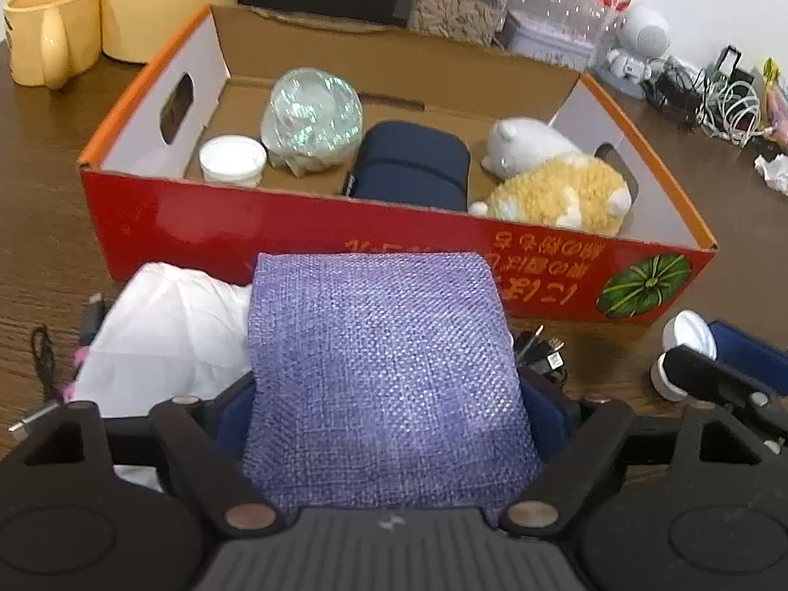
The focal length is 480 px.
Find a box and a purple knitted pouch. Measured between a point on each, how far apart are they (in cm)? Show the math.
Box: at (208, 82), depth ≈ 32.0 cm
Purple knitted pouch: at (387, 397), depth ≈ 14.1 cm
Gap in the image plane ≈ 21.6 cm
Depth gap = 32.0 − 14.1 = 17.9 cm
Total distance = √(gap in the image plane² + depth gap²) = √(21.6² + 17.9²) = 28.1 cm
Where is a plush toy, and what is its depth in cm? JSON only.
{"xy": [574, 190], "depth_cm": 26.7}
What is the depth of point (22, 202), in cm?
23.6
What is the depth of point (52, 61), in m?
0.282
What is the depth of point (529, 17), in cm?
53.6
